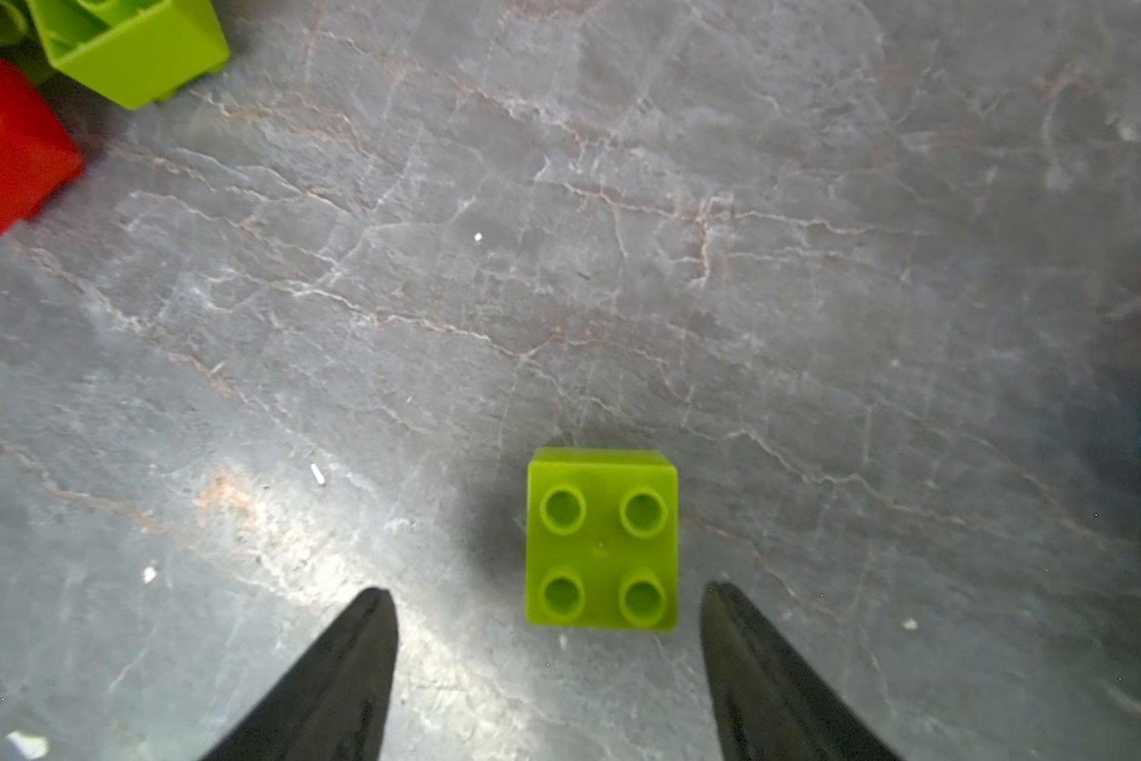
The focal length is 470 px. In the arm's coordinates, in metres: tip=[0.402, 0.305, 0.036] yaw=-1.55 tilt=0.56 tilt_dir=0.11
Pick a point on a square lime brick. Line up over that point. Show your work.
Square lime brick: pixel (604, 505)
Where the gripper would land: (550, 603)
Offset right in the picture: about 0.011 m
Offset up in the picture: about 0.020 m
Picture right, in the arm's axes = (cos(yaw), sin(yaw)) = (cos(-1.55), sin(-1.55)) = (0.021, -1.000)
Picture up, in the arm's axes = (-sin(yaw), cos(yaw)) = (1.000, 0.021)
Move = offset right * picture right + offset up * picture up = 0.011 * (0.021, -1.000) + 0.020 * (1.000, 0.021) = (0.020, -0.011) m
New position = tip + move = (0.402, 0.305) + (0.020, -0.011) = (0.422, 0.294) m
Distance to move = sqrt(0.020^2 + (-0.011)^2) = 0.023 m
Lined up to begin with (within 0.02 m)? 0.023 >= 0.02, so no
